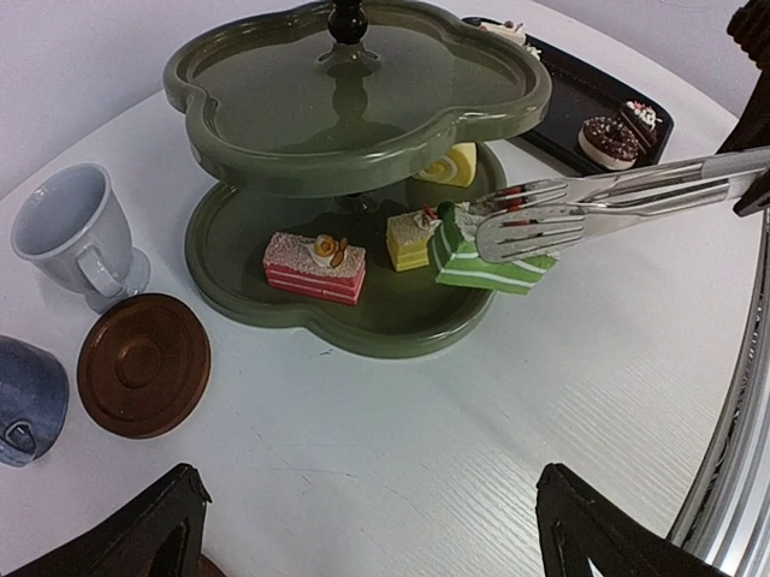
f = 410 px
- Which direction would be a mistaken instruction for sliding from the yellow slice at x=452, y=168 over to the pink layered slice at x=292, y=271 in this image, right or left?
- Right
- If the image is given a quarter turn counterclockwise, would the pink layered slice at x=292, y=271 end up below or above the yellow cake at x=410, y=231?
- Below
- In a y-up frame laid over the photo, is the y component of the offset vector from the yellow slice at x=452, y=168 toward the pink layered slice at x=292, y=271 positive or negative?
- Negative
- Which of the pink layered slice at x=292, y=271 or the yellow slice at x=452, y=168 survives longer if the picture is cropped downward from its top?
- The pink layered slice
